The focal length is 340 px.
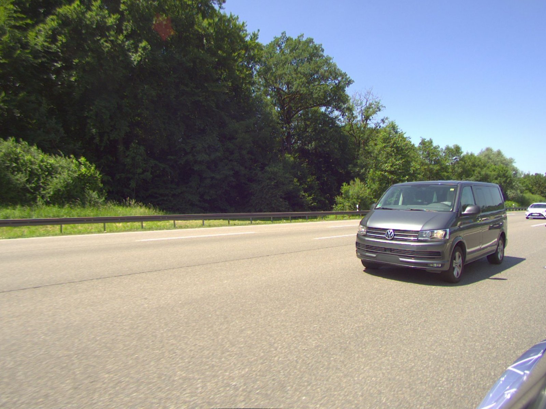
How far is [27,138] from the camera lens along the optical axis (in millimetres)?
23118

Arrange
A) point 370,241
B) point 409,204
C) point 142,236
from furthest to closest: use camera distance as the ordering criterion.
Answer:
point 142,236, point 409,204, point 370,241

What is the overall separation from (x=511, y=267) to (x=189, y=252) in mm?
7845

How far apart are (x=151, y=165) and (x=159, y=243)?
66.8 ft

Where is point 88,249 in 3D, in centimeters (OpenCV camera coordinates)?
(-560, 133, 993)

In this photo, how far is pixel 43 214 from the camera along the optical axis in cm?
1739

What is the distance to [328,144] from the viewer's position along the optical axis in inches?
1945

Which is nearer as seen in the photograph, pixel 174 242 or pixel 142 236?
pixel 174 242

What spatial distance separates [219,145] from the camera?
1356 inches

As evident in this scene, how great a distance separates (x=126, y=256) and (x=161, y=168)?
25347 mm

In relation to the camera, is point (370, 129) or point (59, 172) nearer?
point (59, 172)

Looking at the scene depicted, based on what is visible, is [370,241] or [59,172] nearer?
[370,241]

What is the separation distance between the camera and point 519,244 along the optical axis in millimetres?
12504

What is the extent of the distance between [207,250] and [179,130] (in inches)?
964

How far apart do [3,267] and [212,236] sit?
7.84m

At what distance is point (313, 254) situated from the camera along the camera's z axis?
9.47 meters

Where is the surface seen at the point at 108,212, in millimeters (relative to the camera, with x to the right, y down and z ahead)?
(-10034, 464, 19989)

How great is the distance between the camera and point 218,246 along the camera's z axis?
1102 cm

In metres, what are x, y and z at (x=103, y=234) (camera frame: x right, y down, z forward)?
(-7.72, 1.33, 14.87)

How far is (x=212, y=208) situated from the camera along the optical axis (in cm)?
3664

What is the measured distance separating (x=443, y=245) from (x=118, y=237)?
1213 centimetres

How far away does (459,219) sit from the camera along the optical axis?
261 inches

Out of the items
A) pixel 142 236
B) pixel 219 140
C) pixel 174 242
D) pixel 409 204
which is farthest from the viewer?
pixel 219 140
